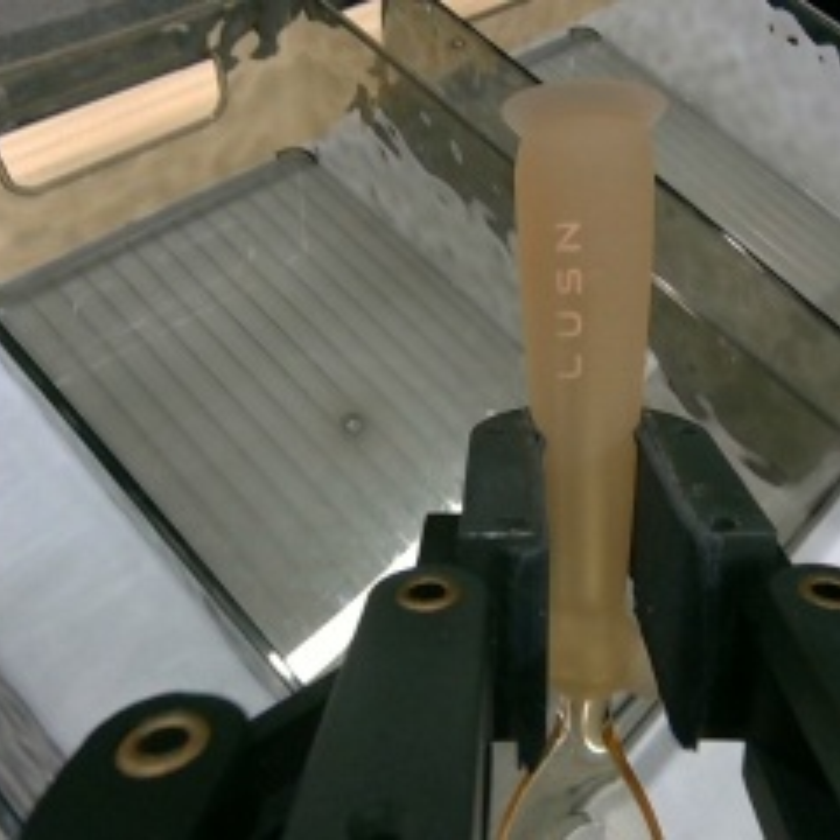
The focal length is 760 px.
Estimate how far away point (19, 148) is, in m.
0.249
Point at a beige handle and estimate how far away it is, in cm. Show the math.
Position in the image: (579, 124)
Opposite edges: (584, 82), (584, 694)
Size in the image = 694 − 82 = 612 px
Physical size ≈ 7.0 cm
Depth = focal length × physical size / size in the image = 760 × 7.0 / 612 = 8.7 cm
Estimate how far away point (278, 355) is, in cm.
28.0
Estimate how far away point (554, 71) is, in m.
0.401
